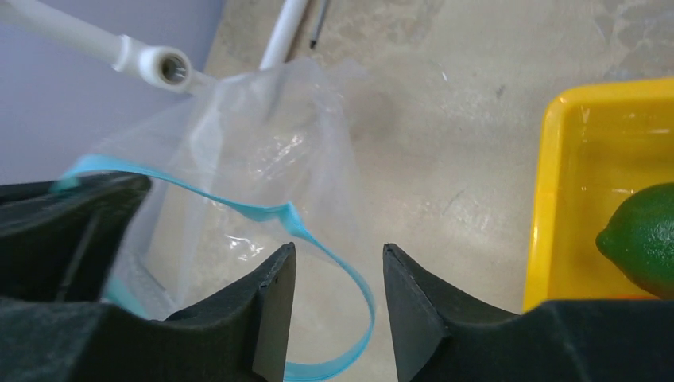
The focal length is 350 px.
**Question:** how far sideways is the dark green fruit near (635, 240) from the tool tip
(Unit: millimeters)
**Answer:** right by 152 mm

**Question:** Forward gap along the approach axis between gripper tips and the dark green fruit near (635, 240), in millimeters?
**Answer:** ~20 mm

